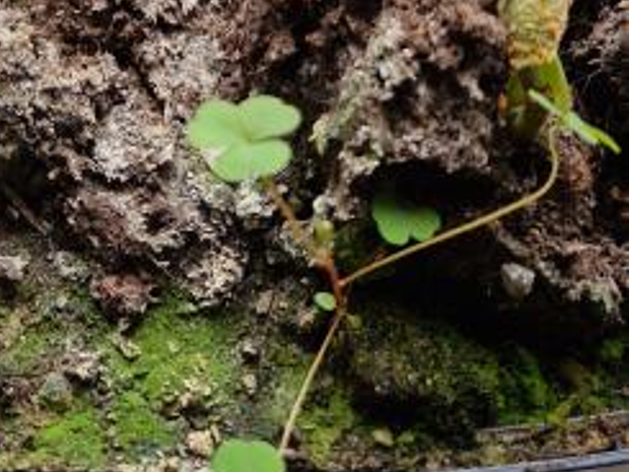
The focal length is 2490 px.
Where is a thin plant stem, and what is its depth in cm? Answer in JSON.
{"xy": [388, 262], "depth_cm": 38.9}
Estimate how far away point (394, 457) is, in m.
0.39
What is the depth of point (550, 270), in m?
0.40
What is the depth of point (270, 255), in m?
0.40
